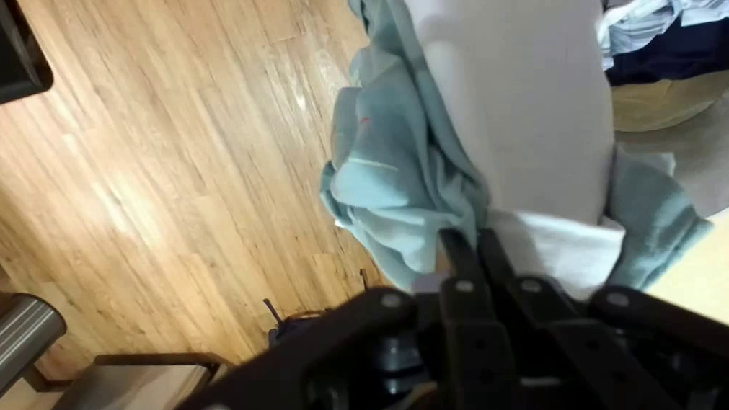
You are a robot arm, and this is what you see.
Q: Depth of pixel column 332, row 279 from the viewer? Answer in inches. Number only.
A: 77.5
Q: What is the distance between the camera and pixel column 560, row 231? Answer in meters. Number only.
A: 0.168
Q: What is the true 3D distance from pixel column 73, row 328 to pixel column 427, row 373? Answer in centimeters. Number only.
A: 292.0
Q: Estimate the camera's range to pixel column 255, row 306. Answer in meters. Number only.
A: 2.175
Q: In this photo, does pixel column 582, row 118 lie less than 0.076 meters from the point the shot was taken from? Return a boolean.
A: False
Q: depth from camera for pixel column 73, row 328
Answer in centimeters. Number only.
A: 260.3
